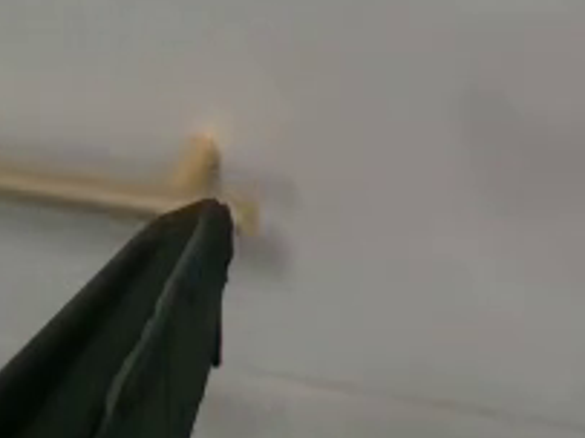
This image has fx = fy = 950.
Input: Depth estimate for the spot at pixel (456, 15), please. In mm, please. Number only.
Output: 219
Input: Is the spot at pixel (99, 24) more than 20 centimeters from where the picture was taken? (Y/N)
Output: Y
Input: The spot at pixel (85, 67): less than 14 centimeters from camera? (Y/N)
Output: N
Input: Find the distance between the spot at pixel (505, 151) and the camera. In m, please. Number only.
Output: 0.244
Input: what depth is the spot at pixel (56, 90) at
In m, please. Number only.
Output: 0.277
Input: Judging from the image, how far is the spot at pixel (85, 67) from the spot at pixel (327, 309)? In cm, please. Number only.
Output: 10.5
